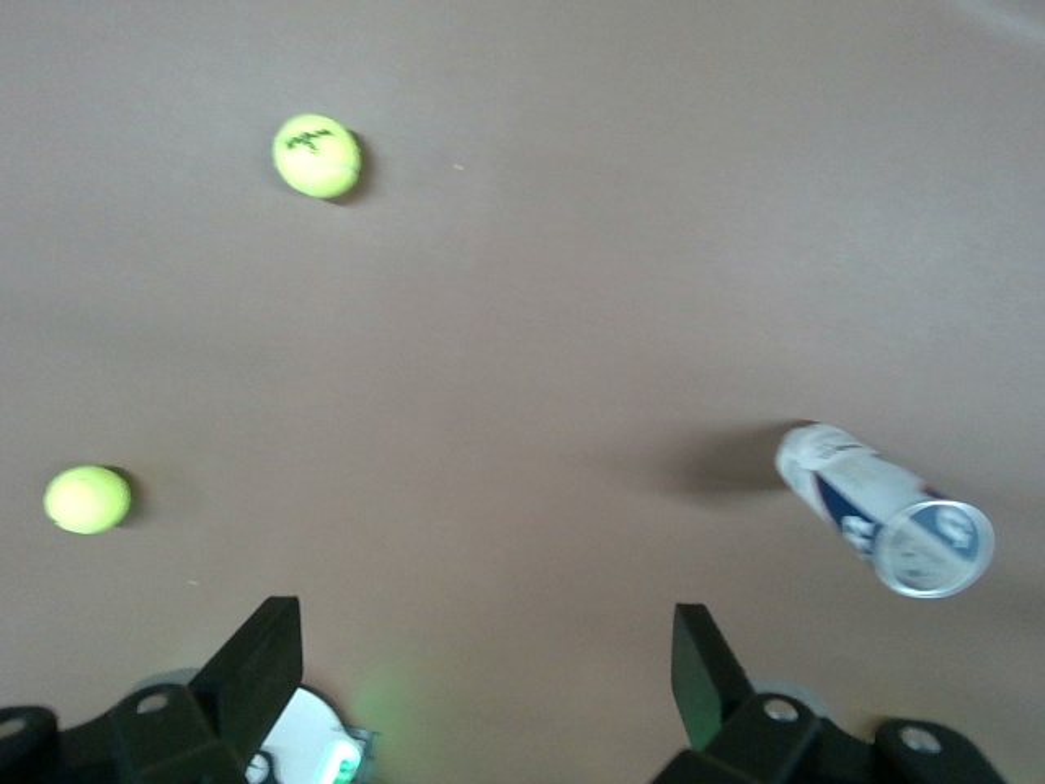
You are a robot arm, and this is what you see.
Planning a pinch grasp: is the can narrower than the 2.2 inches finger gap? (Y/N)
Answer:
N
